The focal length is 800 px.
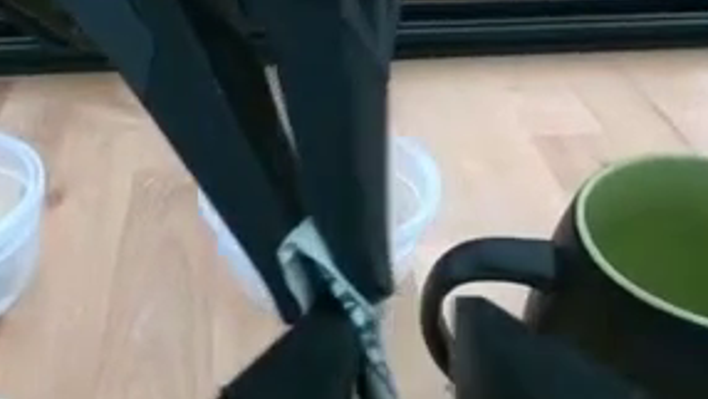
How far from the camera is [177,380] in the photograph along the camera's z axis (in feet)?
1.054

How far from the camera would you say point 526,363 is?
8.3 centimetres

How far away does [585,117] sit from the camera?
502 millimetres

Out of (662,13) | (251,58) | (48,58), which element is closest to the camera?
(251,58)

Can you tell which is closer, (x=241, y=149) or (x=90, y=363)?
(x=241, y=149)

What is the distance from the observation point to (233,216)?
0.109 meters

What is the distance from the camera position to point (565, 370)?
0.266 feet

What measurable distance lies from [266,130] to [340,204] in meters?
0.020

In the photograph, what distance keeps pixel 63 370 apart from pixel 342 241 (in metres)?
0.255

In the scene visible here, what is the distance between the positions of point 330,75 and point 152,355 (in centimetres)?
25.4

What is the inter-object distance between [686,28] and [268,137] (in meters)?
0.536

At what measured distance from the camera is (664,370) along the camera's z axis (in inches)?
8.53

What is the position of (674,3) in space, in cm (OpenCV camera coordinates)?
(24.2, -14.8, 61.2)

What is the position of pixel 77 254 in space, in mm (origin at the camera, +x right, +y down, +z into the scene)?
(-134, 26, 384)

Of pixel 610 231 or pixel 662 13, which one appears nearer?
pixel 610 231

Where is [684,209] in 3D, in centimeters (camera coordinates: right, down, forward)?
(11.0, 0.3, 27.1)

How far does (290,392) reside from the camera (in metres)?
0.075

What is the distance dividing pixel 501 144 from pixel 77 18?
38.2 centimetres

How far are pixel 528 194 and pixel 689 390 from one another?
22.4cm

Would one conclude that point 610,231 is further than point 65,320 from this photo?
No

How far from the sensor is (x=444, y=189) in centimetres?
43.6

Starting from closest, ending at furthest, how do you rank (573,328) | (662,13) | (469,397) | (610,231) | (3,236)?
(469,397) < (573,328) < (610,231) < (3,236) < (662,13)

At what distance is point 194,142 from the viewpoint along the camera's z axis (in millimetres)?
110
